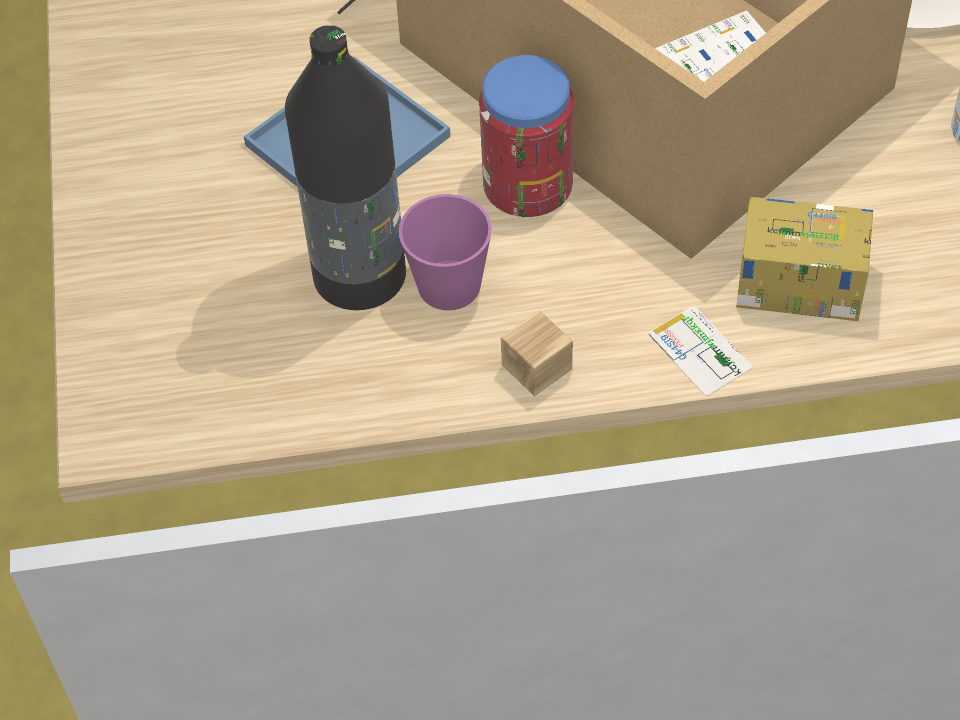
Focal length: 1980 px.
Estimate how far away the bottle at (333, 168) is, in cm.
168.3
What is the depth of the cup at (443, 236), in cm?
182.2
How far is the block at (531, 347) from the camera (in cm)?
183.0
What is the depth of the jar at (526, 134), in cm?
191.9
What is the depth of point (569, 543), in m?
1.614
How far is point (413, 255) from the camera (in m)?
1.767
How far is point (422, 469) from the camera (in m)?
2.805
